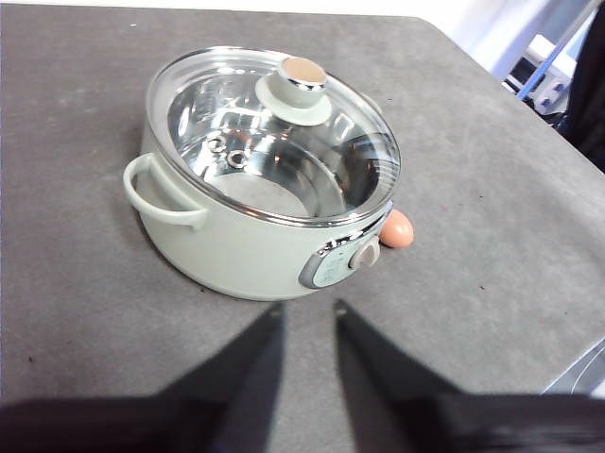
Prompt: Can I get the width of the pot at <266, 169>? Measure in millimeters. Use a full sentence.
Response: In reality, the pot at <266, 169> is 219 millimeters wide.

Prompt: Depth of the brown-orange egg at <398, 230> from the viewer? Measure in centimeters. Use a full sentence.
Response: The estimated depth of the brown-orange egg at <398, 230> from the camera is 52.1 centimeters.

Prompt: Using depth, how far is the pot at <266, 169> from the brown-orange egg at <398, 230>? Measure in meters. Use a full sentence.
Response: The distance separating the pot at <266, 169> and the brown-orange egg at <398, 230> is roughly 0.178 meters.

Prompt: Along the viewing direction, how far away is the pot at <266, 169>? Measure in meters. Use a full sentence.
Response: The pot at <266, 169> sits 0.525 meters from the camera.

